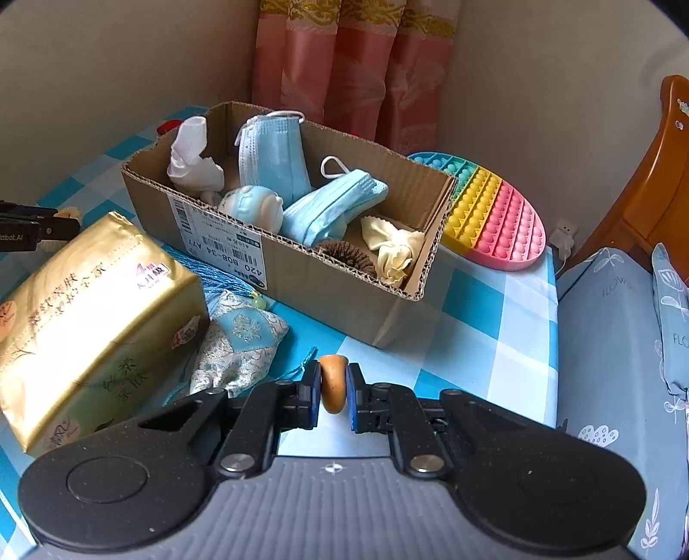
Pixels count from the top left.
the point at (394, 252) depth value: 21.9 cm
the point at (222, 194) z distance from camera: 26.1 cm
the point at (440, 340) camera depth: 22.8 cm
distance from camera to the point at (250, 296): 21.5 cm
closest to lens, the point at (261, 32) or the point at (385, 280): the point at (385, 280)
3D dist the point at (409, 404) to the point at (385, 280): 14.7 cm
